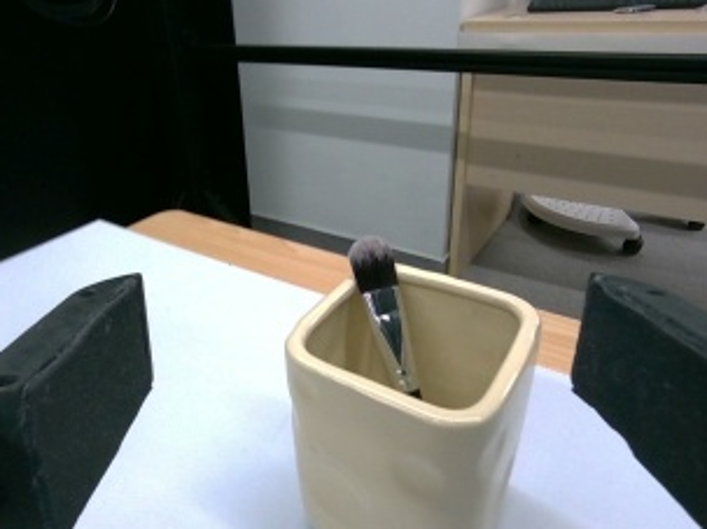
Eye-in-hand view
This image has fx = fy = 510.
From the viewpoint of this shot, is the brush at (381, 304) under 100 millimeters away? no
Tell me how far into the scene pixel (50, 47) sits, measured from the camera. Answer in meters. I'd say 1.14 meters.
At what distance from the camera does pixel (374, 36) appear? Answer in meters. That's 1.31 meters.
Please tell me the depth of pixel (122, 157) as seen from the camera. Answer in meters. Estimated at 1.37 meters.
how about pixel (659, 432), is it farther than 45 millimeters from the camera yes
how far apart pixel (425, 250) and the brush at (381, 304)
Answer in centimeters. About 136 centimeters apart.
